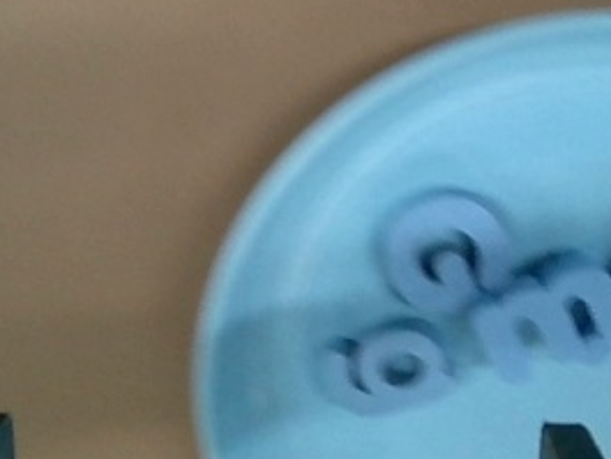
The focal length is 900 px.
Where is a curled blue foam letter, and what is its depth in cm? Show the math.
Location: (448, 245)
Endpoints: (388, 282), (500, 223)
Span in pixels = sqrt((500 - 388)^2 + (282 - 223)^2) = 127 px
Physical span ≈ 3.3 cm
Distance from the camera = focal length * physical span / span in pixels = 900 * 3.3 / 127 = 23.4 cm
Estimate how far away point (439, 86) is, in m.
0.210
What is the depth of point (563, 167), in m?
0.228
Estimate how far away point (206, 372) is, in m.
0.223
